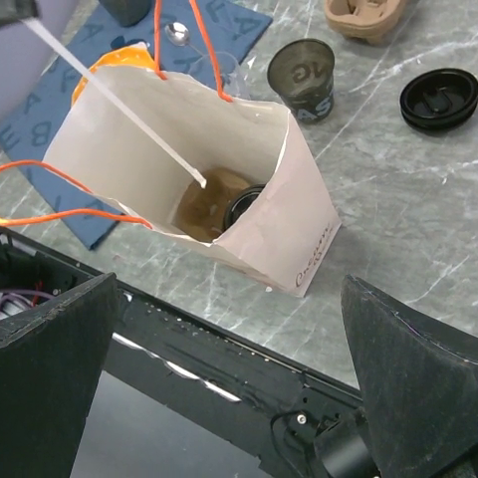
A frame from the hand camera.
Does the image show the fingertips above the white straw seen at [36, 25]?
no
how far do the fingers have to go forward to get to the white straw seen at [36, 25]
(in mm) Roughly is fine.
233 millimeters
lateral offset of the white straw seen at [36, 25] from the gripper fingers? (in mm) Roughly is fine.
154 millimeters left
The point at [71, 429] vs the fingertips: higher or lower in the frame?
lower
